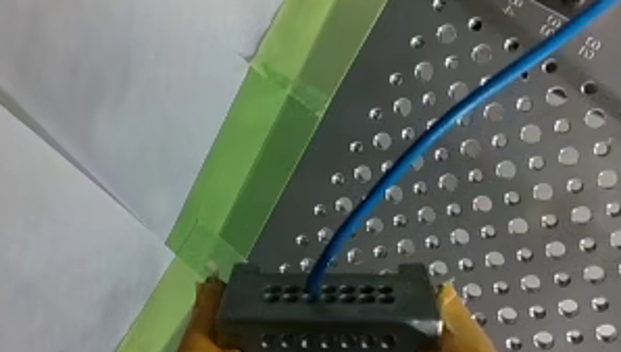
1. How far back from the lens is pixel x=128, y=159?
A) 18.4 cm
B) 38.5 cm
B
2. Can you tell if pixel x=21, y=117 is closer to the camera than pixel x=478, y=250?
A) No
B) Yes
A
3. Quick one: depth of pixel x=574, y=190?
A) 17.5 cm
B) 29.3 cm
B
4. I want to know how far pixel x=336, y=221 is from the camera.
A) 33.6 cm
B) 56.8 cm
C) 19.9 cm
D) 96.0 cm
A
